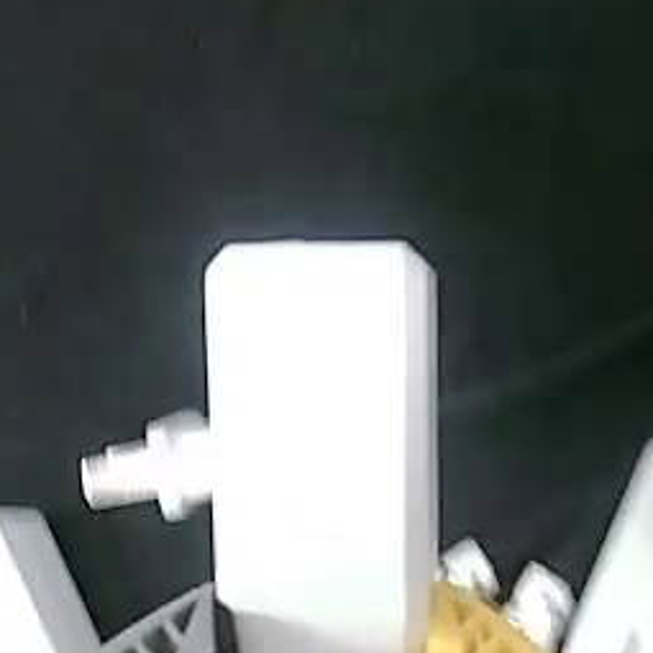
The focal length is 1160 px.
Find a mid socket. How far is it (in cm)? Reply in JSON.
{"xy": [321, 472], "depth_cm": 12.2}
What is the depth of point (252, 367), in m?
0.121
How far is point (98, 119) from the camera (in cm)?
25.7
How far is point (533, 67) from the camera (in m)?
0.216
